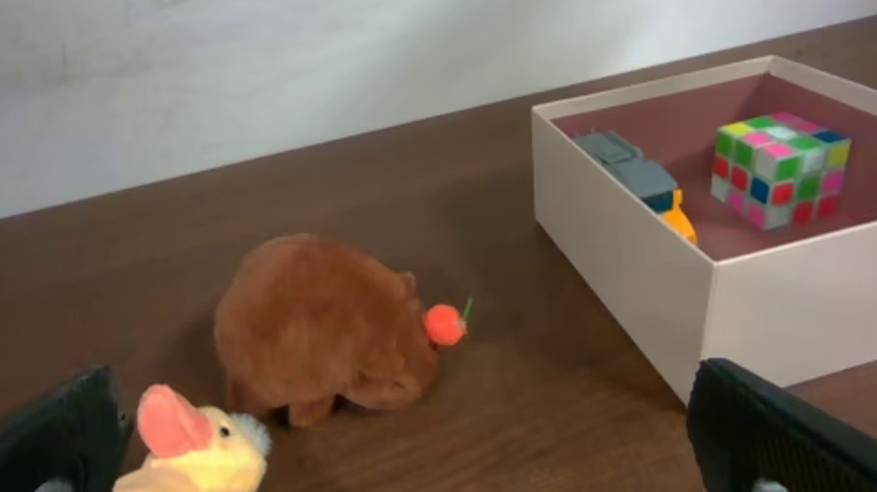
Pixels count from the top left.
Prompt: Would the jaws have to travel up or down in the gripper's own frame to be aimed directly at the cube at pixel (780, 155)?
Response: down

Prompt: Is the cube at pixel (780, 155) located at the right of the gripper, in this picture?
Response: yes

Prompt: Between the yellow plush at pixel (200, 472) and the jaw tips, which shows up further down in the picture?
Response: the yellow plush at pixel (200, 472)

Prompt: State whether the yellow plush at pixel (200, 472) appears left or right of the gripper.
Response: left

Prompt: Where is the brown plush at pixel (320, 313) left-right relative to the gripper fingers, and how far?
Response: 44 mm left

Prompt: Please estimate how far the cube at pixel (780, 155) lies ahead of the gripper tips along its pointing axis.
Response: ~277 mm

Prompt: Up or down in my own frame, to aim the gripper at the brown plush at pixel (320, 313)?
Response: down

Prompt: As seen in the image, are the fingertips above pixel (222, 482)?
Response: yes

